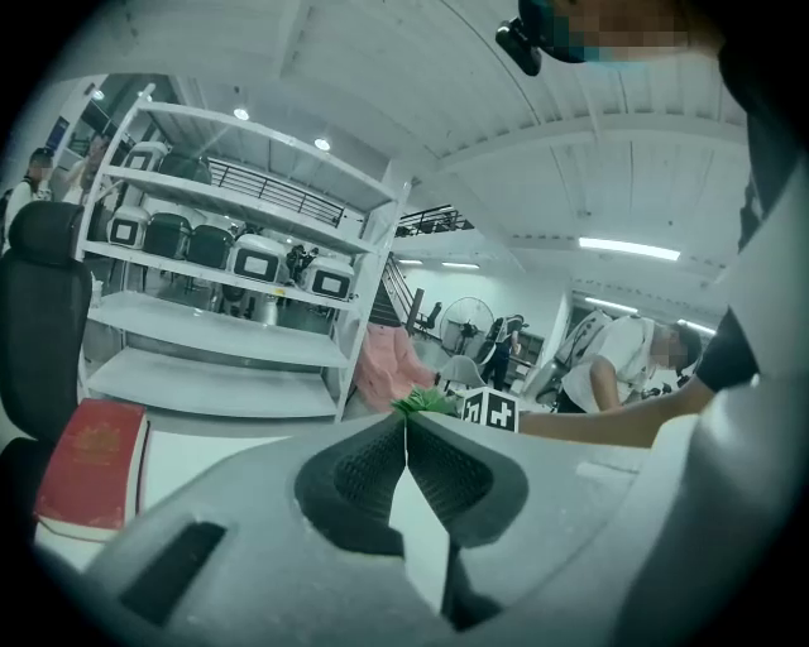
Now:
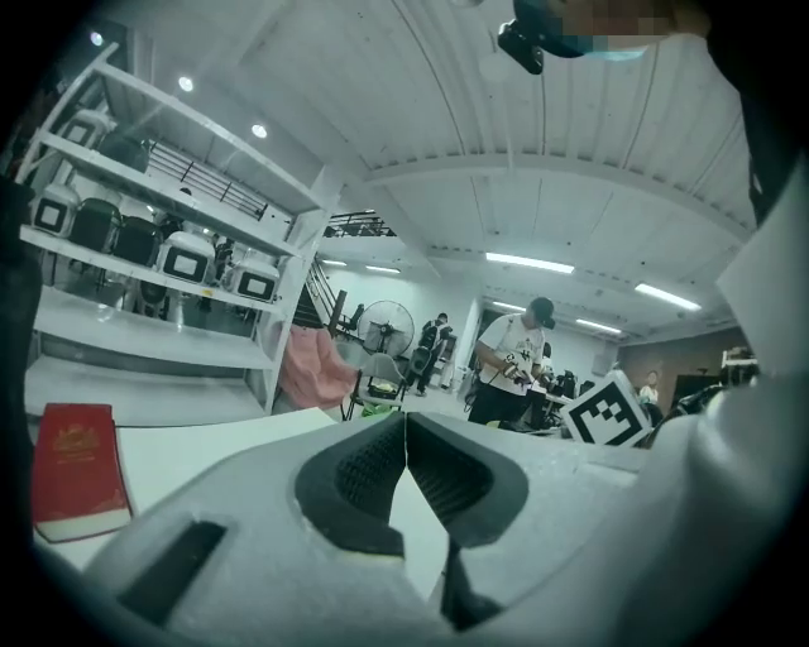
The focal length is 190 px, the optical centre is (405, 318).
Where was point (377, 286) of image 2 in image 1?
[455, 283]
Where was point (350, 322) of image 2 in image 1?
[428, 321]
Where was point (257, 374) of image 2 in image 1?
[332, 372]
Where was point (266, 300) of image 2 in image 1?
[341, 298]
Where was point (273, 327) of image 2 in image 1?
[351, 326]
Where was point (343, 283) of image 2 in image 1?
[420, 282]
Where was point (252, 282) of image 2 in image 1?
[326, 280]
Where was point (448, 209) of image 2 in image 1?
[529, 190]
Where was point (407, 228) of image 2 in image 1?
[484, 216]
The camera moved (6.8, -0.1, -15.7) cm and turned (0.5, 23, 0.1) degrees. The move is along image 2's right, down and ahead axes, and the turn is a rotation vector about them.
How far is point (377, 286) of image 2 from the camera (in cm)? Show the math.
In image 1: (455, 283)
Lens distortion: small
Without the rotation = (455, 283) rotated by (-0.5, -23, -0.1) degrees = (377, 285)
Parallax in y = 285 - 286 = -1 px, too small to triangulate
Depth ~ 545.6 cm
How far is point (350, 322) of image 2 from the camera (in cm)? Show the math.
In image 1: (428, 321)
Lens distortion: small
Without the rotation = (428, 321) rotated by (-0.5, -23, -0.1) degrees = (350, 323)
Parallax in y = 323 - 322 = 1 px, too small to triangulate
Depth ~ 548.8 cm
